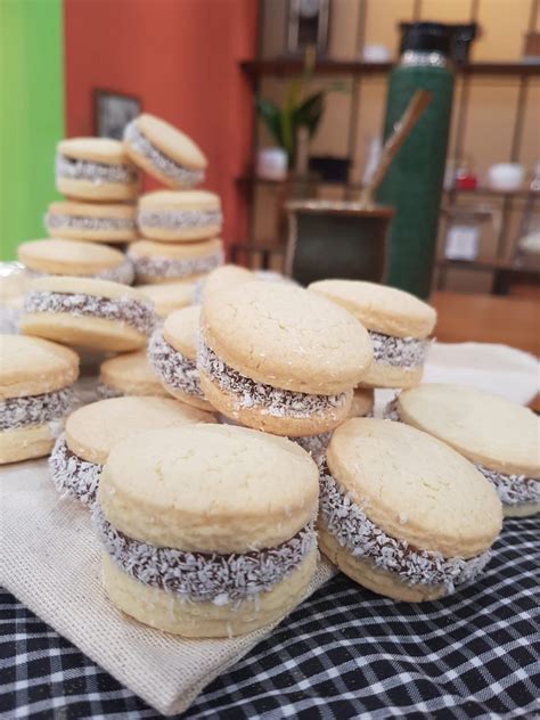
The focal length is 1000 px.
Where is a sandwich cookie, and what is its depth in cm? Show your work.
Position in the image: (207, 528)
Opposite edges: (98, 534), (312, 523)
Size in the image = √((312 - 98)² + (534 - 523)²) = 214 px
Real size ≈ 5.9 cm
Distance from the camera = focal length · real size / size in the image = 1000 · 5.9 / 214 = 27.6 cm
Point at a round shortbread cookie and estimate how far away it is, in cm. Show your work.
Position in the image: (210, 489)
Opposite edges: (100, 487), (317, 491)
Size in the image = √((317 - 100)² + (491 - 487)²) = 217 px
Real size ≈ 5.9 cm
Distance from the camera = focal length · real size / size in the image = 1000 · 5.9 / 217 = 27.2 cm
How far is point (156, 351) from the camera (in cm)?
33.5
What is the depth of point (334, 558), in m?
0.30
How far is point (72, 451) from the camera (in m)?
0.31
